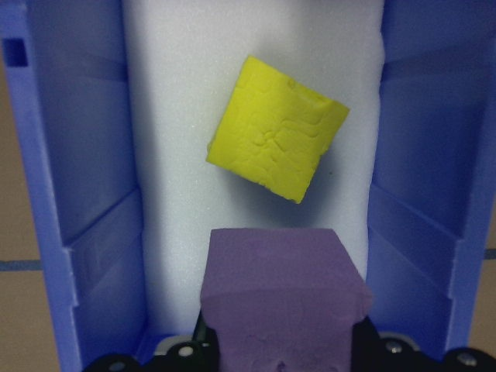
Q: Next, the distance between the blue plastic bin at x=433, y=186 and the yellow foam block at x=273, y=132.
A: 0.087 m
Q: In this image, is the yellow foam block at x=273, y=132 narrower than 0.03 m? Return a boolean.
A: False
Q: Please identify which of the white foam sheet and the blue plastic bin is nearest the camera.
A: The blue plastic bin
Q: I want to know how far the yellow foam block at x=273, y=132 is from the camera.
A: 0.193 m
